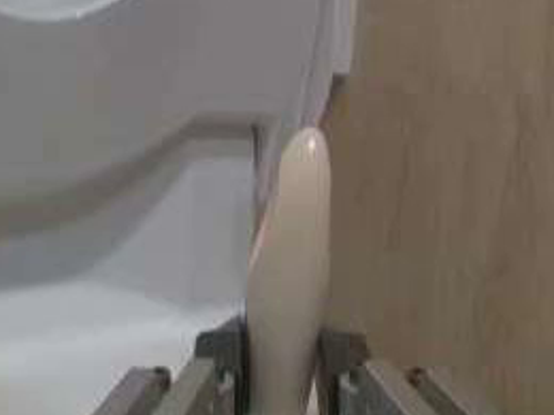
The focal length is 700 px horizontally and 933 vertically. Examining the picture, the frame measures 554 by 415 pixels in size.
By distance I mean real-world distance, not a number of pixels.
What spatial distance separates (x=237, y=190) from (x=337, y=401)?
222 mm

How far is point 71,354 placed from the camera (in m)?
0.304

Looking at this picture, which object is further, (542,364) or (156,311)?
(542,364)

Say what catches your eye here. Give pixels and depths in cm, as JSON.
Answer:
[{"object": "toilet brush", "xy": [292, 256], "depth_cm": 18.2}]

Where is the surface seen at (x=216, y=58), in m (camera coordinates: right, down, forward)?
(-0.034, -0.060, 0.368)

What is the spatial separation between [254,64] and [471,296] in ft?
1.373

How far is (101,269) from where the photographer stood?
35.0 cm

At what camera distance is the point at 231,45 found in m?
0.372

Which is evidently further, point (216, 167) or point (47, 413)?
point (216, 167)

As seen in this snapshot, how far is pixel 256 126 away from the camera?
398 millimetres

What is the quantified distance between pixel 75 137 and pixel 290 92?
0.130 m

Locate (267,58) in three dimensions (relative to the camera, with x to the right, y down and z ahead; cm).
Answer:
(-0.7, -6.3, 38.7)

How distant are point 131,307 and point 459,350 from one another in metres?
0.476

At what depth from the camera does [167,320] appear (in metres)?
0.344

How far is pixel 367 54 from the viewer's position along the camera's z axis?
81.4 centimetres

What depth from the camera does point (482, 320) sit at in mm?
715

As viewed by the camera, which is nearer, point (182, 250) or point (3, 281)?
point (3, 281)

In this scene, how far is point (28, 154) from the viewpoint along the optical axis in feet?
1.036
